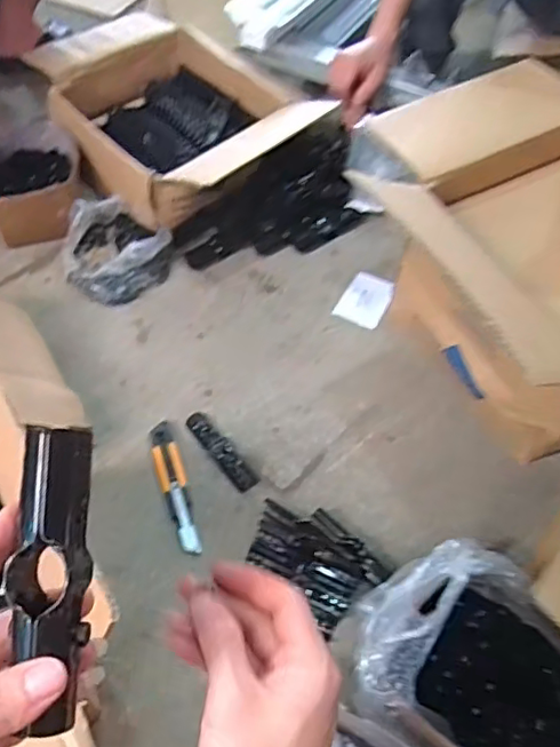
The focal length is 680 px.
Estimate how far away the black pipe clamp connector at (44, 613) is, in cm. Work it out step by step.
Edges: (44, 426), (44, 737)
True size ≈ 14.0 cm
Size in the image = 737 − 426 = 311 px
Depth = focal length × true size ÷ size in the image = 680 × 14.0 ÷ 311 = 30.6 cm
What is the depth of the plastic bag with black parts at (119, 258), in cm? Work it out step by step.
Edges: (63, 251), (174, 251)
True size ≈ 17.9 cm
Size in the image = 174 − 63 = 111 px
Depth = focal length × true size ÷ size in the image = 680 × 17.9 ÷ 111 = 109.7 cm
